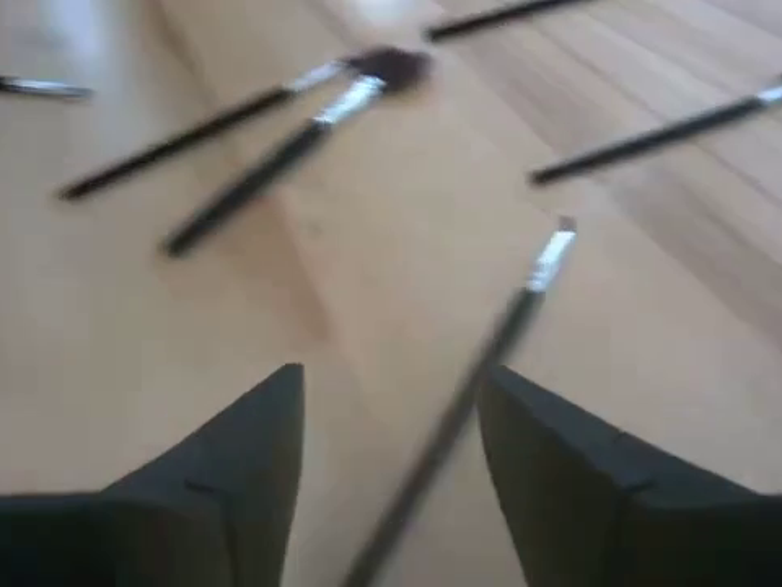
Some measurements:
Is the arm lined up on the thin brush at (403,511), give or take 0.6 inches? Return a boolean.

False

